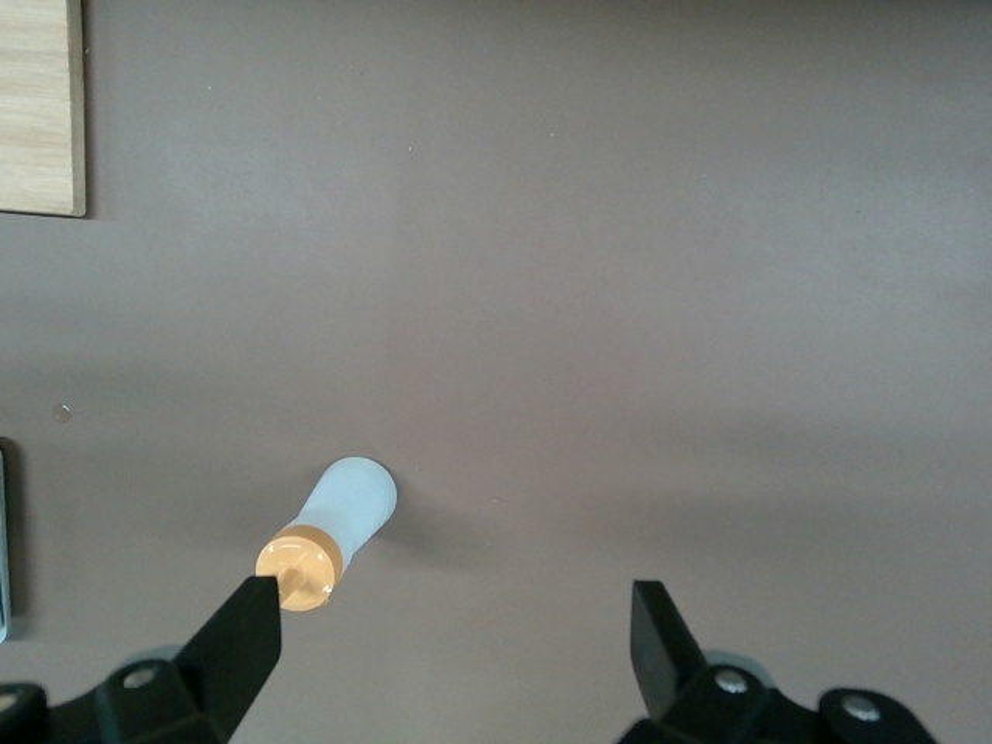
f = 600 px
Where does the bottle sit, left or right, with respect to the gripper?
A. right
B. left

B. left

The bottle — depth?
A. 71.9 cm
B. 38.3 cm
C. 20.4 cm
D. 134.9 cm

B. 38.3 cm

